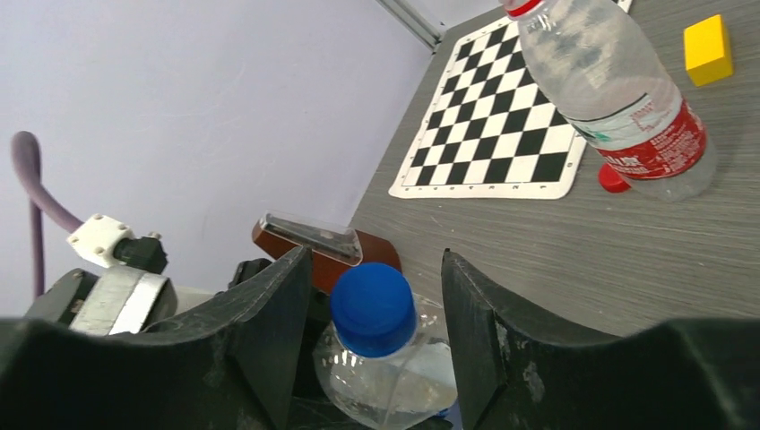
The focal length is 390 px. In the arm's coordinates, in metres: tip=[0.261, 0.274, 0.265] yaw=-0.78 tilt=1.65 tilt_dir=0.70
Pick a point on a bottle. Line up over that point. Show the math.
Bottle: pixel (594, 66)
Going straight down, the gripper lands at: (657, 415)
Gap right in the picture ≈ 0.100 m, ignoring height (the point only appears left of the landing spot because of the viewpoint)
Gap up in the picture ≈ 0.125 m
Picture right, in the arm's axes = (cos(yaw), sin(yaw)) = (cos(-0.78), sin(-0.78)) = (0.711, -0.703)
Picture up, in the arm's axes = (-sin(yaw), cos(yaw)) = (0.703, 0.711)
Move = gap right · picture right + gap up · picture up = 0.100 · (0.711, -0.703) + 0.125 · (0.703, 0.711) = (0.159, 0.019) m
Goal = tip + move = (0.261, 0.274) + (0.159, 0.019) = (0.420, 0.293) m
Length of the move = √(0.159² + 0.019²) = 0.160 m
Lined up before the move (within 0.02 m)? 0.160 ≥ 0.02, so no
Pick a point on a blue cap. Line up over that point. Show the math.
Blue cap: pixel (373, 311)
Going straight down, the gripper lands at: (657, 415)
Gap right in the picture ≈ 0.000 m
Gap up in the picture ≈ -0.023 m, ignoring height (the point only appears above the landing spot because of the viewpoint)
Picture right, in the arm's axes = (cos(yaw), sin(yaw)) = (cos(-0.78), sin(-0.78)) = (0.711, -0.703)
Picture up, in the arm's axes = (-sin(yaw), cos(yaw)) = (0.703, 0.711)
Move = gap right · picture right + gap up · picture up = 0.000 · (0.711, -0.703) + (-0.023) · (0.703, 0.711) = (-0.016, -0.016) m
Goal = tip + move = (0.261, 0.274) + (-0.016, -0.016) = (0.245, 0.258) m
Length of the move = √((-0.016)² + (-0.016)²) = 0.023 m
Lined up before the move (within 0.02 m)? 0.023 ≥ 0.02, so no
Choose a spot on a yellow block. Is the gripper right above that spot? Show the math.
Yellow block: pixel (705, 36)
Going straight down, the gripper lands at: (657, 415)
Gap right in the picture ≈ 0.181 m
Gap up in the picture ≈ 0.245 m
Picture right, in the arm's axes = (cos(yaw), sin(yaw)) = (cos(-0.78), sin(-0.78)) = (0.711, -0.703)
Picture up, in the arm's axes = (-sin(yaw), cos(yaw)) = (0.703, 0.711)
Move = gap right · picture right + gap up · picture up = 0.181 · (0.711, -0.703) + 0.245 · (0.703, 0.711) = (0.301, 0.047) m
Goal = tip + move = (0.261, 0.274) + (0.301, 0.047) = (0.562, 0.321) m
Length of the move = √(0.301² + 0.047²) = 0.305 m
Lined up (within 0.02 m)? 0.305 ≥ 0.02, so no
